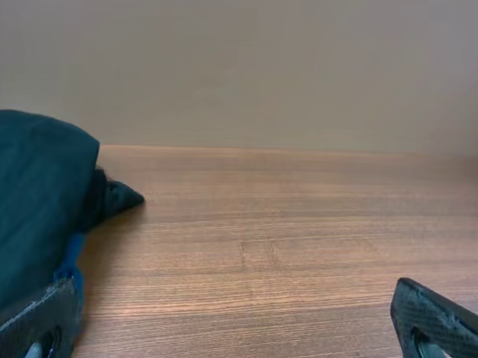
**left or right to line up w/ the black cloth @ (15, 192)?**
Left.

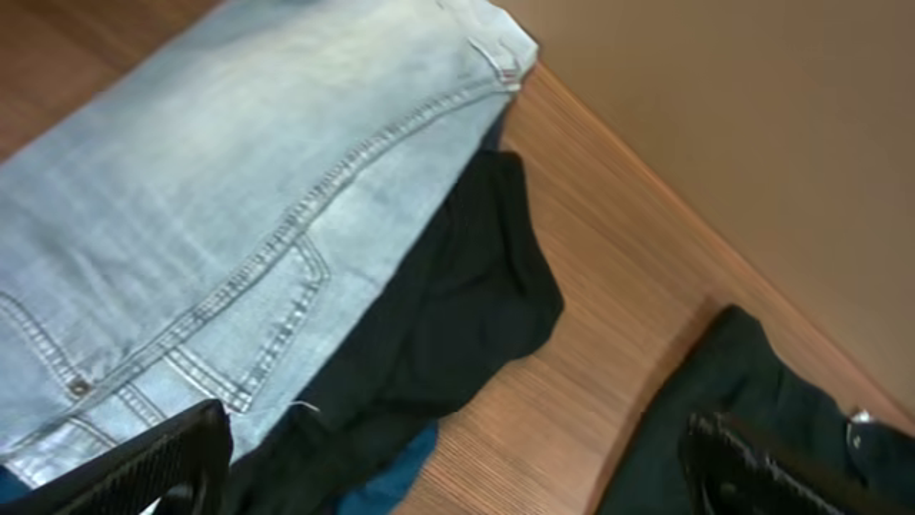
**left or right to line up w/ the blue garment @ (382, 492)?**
Left.

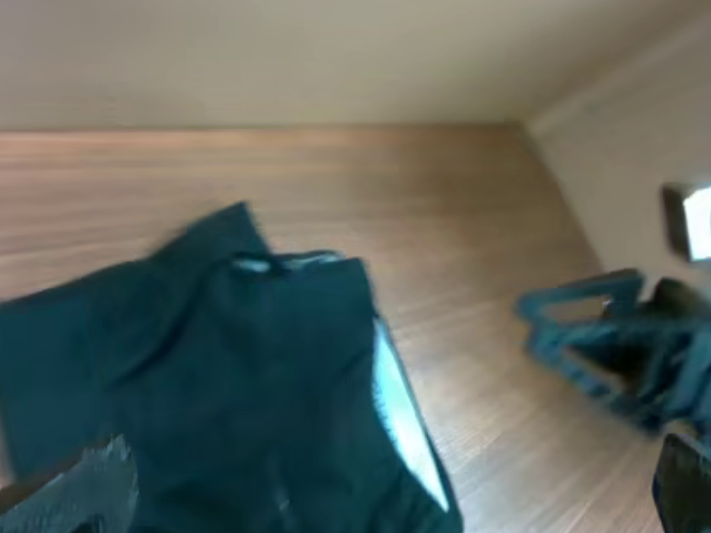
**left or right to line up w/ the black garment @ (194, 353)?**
Left.

